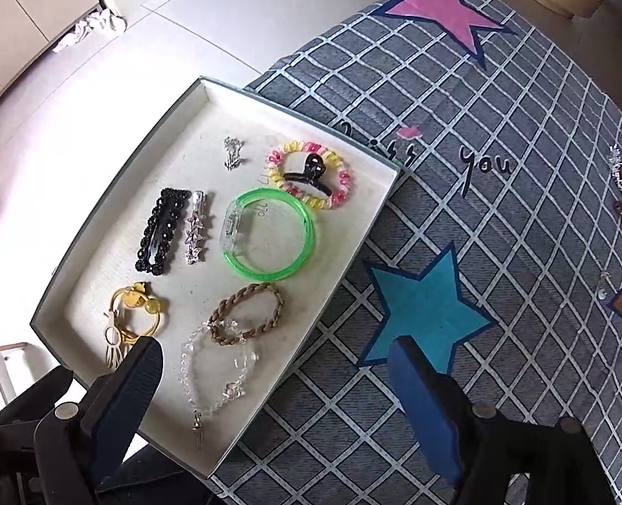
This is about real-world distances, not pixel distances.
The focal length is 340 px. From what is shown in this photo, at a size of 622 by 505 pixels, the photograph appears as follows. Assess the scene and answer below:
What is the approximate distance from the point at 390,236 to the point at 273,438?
20.0 cm

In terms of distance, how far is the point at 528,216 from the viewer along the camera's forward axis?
30.6 centimetres

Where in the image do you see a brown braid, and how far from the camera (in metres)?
(247, 314), 0.268 metres

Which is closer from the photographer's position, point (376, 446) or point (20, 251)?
point (376, 446)

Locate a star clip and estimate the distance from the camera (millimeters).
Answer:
[194, 229], 274 millimeters

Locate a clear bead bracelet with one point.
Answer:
[217,366]

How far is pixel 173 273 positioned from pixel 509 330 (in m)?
0.31

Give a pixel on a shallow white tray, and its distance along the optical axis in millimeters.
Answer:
(194, 108), 306 millimeters

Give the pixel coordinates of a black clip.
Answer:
(161, 231)

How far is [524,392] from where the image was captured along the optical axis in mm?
266

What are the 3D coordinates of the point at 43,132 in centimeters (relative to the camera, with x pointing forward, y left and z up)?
(92.5, 98.9, 45.8)

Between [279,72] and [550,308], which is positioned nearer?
[550,308]

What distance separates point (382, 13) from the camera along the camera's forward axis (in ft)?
1.19

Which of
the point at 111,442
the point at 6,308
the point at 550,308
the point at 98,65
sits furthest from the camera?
the point at 98,65

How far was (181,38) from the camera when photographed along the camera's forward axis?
1.03 metres

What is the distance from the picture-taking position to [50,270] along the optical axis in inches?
32.56

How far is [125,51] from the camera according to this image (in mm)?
1013

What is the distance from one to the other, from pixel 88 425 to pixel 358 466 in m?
0.25

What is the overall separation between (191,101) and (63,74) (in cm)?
127.8

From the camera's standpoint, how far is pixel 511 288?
288 mm

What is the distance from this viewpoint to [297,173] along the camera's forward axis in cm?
28.4

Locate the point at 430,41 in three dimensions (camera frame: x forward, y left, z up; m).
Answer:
(0.354, -0.160, 0.265)

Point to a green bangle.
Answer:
[269,231]
